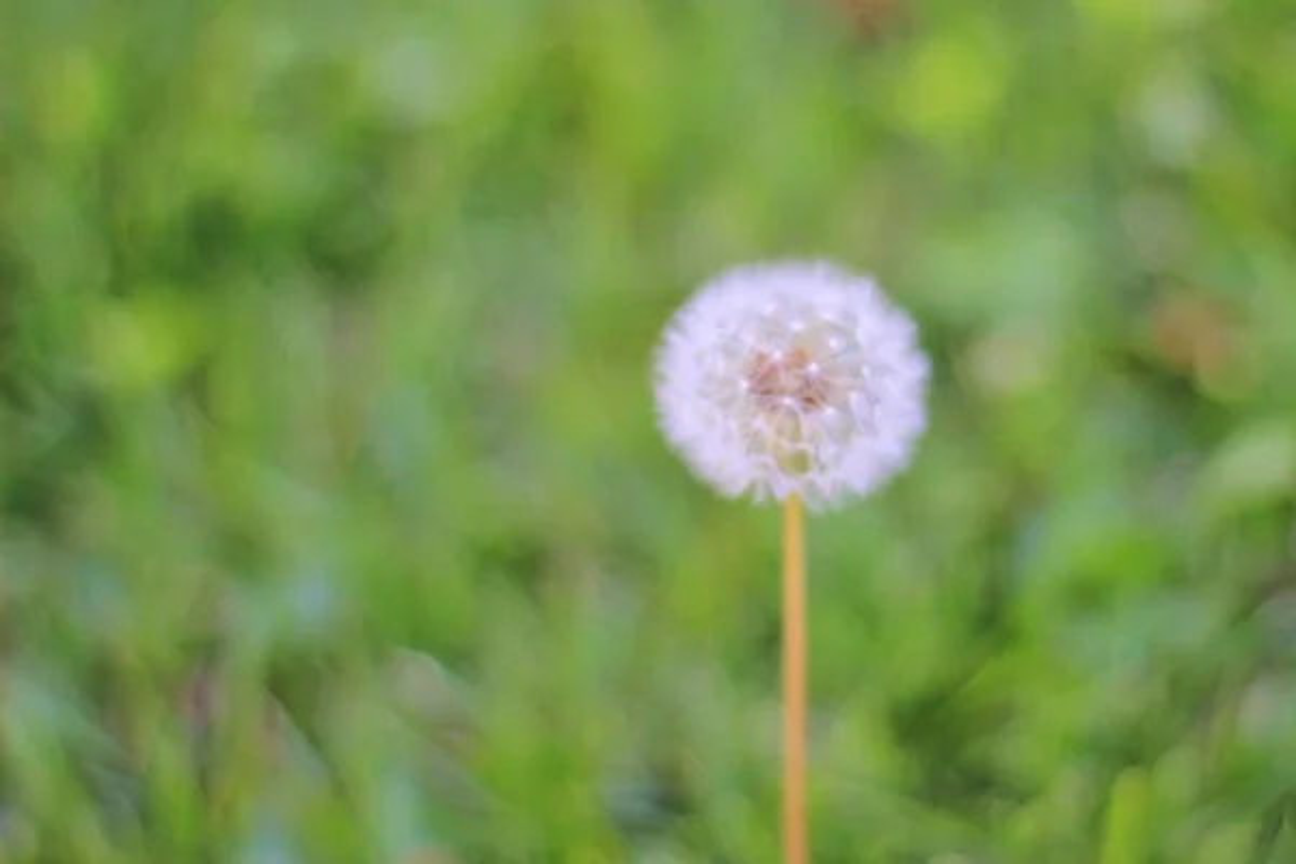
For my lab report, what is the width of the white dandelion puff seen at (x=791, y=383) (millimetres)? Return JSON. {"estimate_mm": 42}
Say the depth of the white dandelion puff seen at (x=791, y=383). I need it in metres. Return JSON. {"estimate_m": 0.407}
